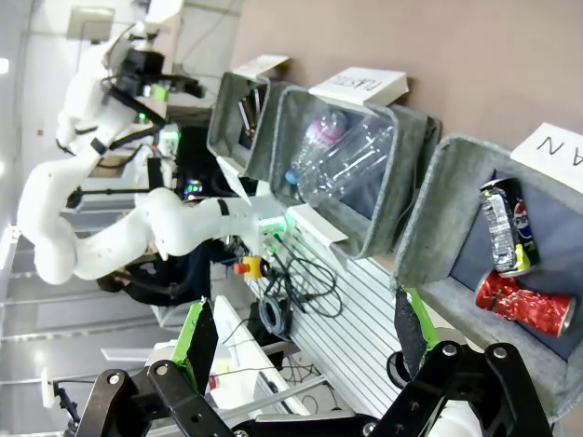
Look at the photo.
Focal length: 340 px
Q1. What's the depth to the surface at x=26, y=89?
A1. The camera is 3.79 m from the surface at x=26, y=89.

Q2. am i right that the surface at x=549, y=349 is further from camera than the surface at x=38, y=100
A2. no

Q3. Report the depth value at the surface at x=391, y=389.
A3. It's about 0.72 m away.

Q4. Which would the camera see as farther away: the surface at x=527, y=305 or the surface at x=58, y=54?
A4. The farther one is the surface at x=58, y=54.

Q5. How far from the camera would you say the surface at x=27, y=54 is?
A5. It's roughly 3.58 m from the lens.

